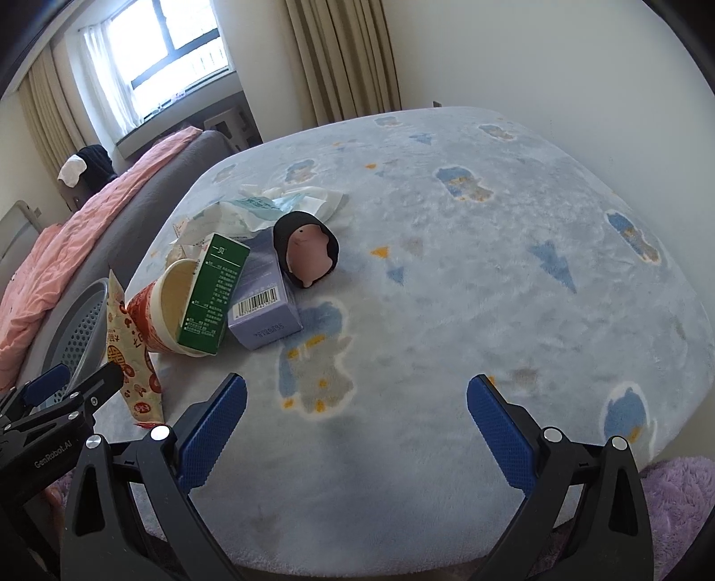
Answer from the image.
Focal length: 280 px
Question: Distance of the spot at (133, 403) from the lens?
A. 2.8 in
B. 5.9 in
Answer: B.

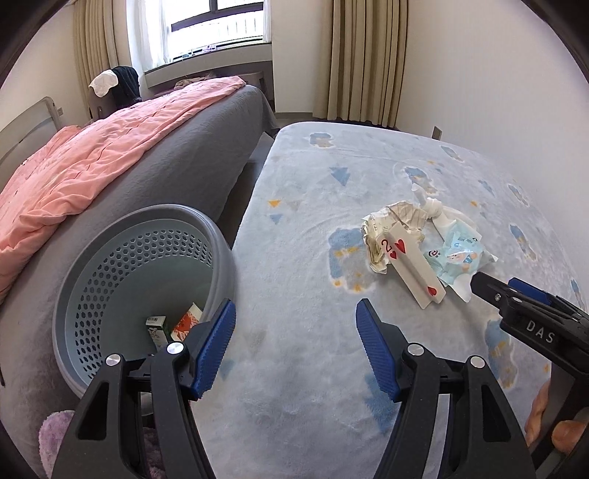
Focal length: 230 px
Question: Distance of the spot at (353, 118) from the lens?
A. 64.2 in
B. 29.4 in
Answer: A.

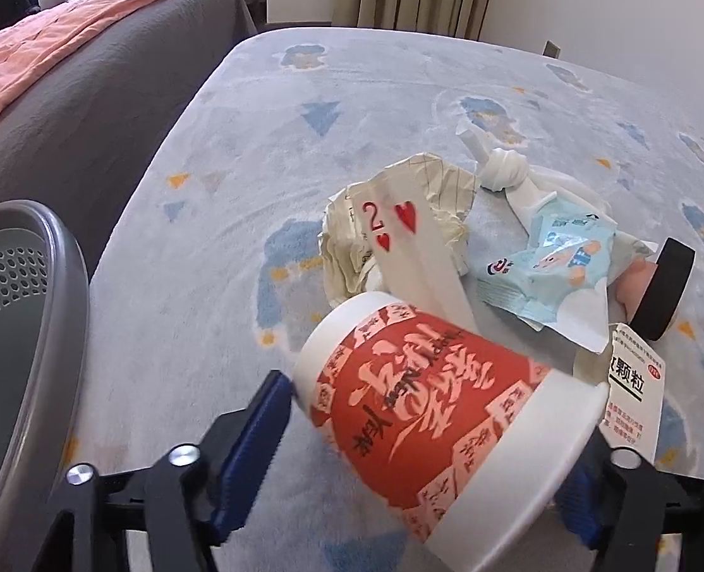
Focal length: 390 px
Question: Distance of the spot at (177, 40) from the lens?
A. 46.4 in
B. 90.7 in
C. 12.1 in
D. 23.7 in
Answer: D.

